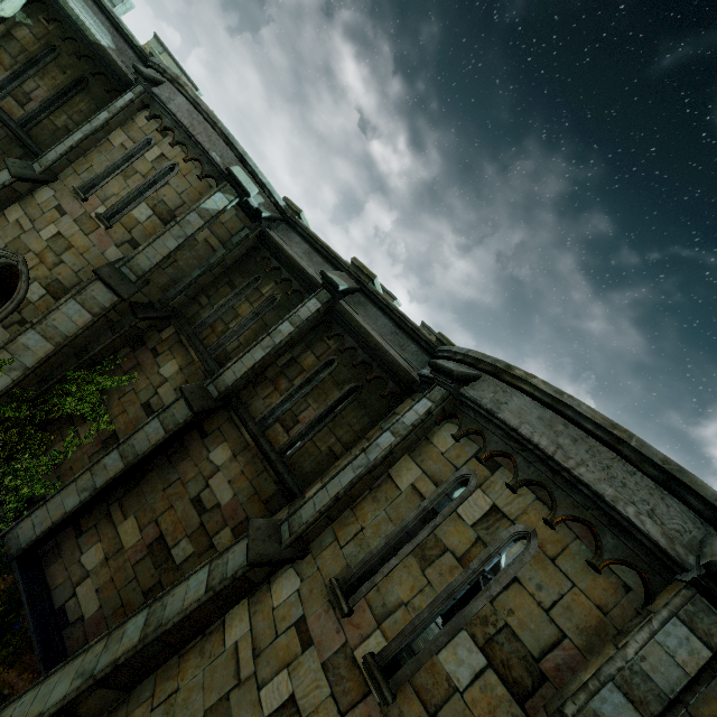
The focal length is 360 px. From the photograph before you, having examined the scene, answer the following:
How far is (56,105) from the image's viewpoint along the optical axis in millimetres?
11094

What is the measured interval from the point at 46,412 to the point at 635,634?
1247cm

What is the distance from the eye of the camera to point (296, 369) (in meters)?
9.17

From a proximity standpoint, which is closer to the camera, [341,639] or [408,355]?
[341,639]

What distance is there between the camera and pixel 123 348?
1047cm

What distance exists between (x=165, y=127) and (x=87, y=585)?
1165cm

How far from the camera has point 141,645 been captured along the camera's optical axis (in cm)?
541

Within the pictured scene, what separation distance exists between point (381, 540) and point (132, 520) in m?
6.46

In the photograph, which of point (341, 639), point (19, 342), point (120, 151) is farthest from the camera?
point (120, 151)

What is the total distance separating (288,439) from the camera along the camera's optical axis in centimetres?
850

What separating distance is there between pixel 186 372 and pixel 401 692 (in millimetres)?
8431

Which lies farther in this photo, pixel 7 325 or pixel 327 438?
pixel 7 325

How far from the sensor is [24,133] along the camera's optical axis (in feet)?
35.7

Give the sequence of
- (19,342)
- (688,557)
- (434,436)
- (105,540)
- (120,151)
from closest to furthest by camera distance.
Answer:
(688,557) → (434,436) → (105,540) → (19,342) → (120,151)

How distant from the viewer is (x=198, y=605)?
552 cm

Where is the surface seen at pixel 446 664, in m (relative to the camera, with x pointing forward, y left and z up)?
(4.14, -1.02, -3.54)

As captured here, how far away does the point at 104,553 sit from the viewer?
26.5ft

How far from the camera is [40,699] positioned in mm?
5598

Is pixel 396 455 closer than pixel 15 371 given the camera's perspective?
Yes

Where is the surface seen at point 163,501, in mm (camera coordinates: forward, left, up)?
(8391, 4576, -3343)

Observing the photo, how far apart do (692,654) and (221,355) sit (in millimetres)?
9912

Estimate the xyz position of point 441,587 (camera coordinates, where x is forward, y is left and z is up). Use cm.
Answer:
(454, -106, -290)

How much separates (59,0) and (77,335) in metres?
9.90
